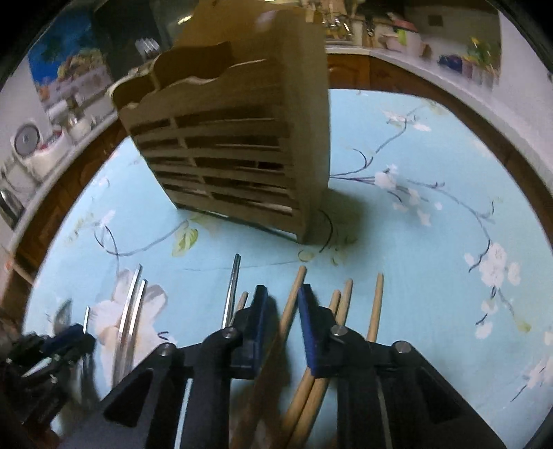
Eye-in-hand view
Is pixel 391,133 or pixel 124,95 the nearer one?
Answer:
Pixel 124,95
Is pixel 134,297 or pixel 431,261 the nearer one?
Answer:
Pixel 431,261
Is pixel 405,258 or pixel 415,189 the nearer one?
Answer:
Pixel 405,258
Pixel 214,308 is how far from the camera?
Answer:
12.9 centimeters
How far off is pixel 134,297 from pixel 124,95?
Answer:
16.4 centimeters
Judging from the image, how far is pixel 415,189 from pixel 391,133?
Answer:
10.7 centimeters
